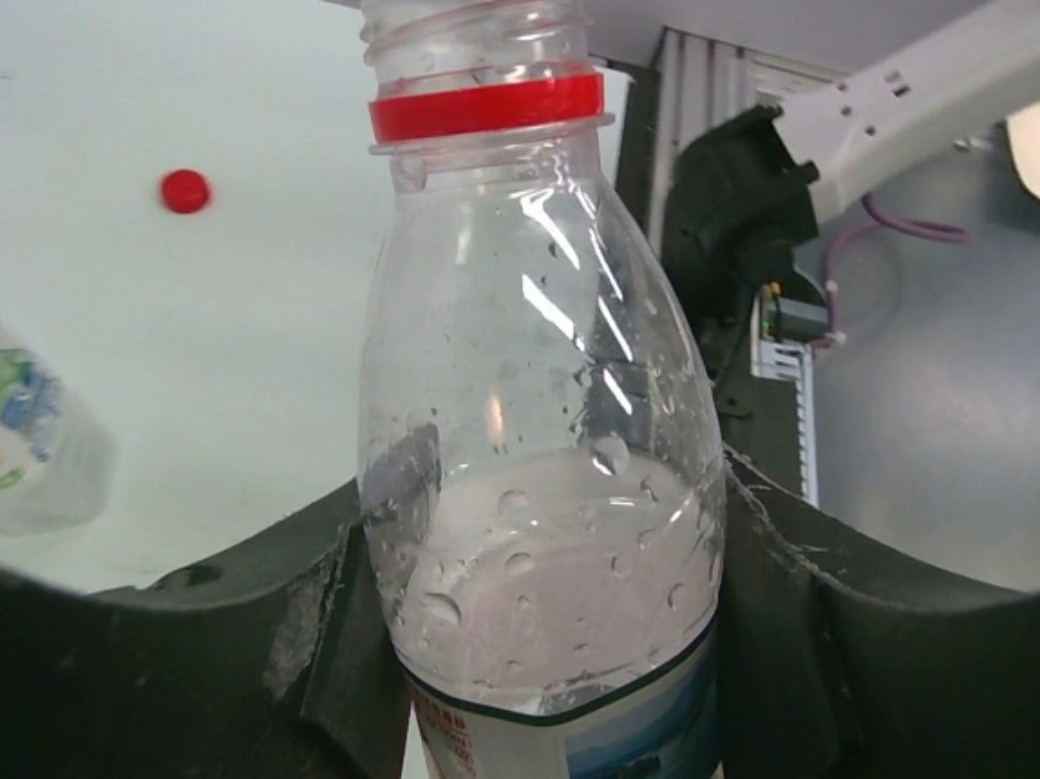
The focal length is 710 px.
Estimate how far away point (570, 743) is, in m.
0.091
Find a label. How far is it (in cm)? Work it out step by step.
Position in the image: (648, 738)
Edges: (427, 758), (717, 709)
Span in pixels = √((717 − 427)² + (758 − 709)²) = 294 px
True span ≈ 4.3 cm
Depth = focal length × true span / span in pixels = 710 × 4.3 / 294 = 10.4 cm
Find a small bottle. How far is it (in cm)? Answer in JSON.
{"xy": [49, 449], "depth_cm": 32.8}
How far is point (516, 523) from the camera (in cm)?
9.0
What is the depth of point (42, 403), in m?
0.318
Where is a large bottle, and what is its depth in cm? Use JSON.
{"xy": [539, 474], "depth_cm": 9.1}
